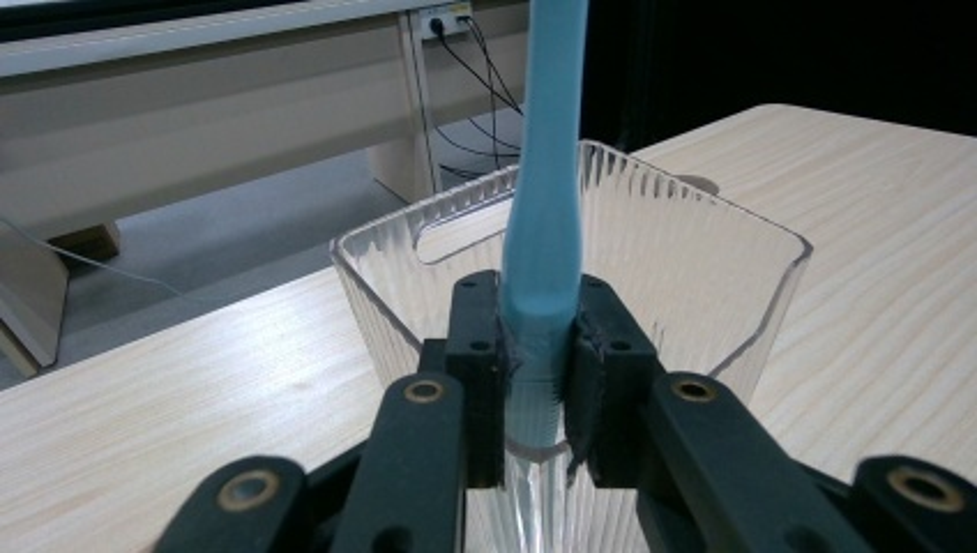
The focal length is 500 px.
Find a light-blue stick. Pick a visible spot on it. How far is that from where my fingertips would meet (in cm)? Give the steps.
Where the fingertips would meet: pixel (534, 304), depth ≈ 11.2 cm
Light-blue stick: pixel (547, 187), depth ≈ 7.7 cm
Forward = object depth - fingertip depth = 7.7 - 11.2 = -3.5 cm
Right of the fingertips ≈ -0.1 cm
Down from the fingertips ≈ -2.0 cm
Straight-line distance = √(forward² + right² + down²) = √((-3.5)² + (-0.1)² + (-2.0)²) = 4.0 cm
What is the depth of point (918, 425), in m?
0.209
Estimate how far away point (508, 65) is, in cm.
163.9
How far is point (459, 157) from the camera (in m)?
2.018
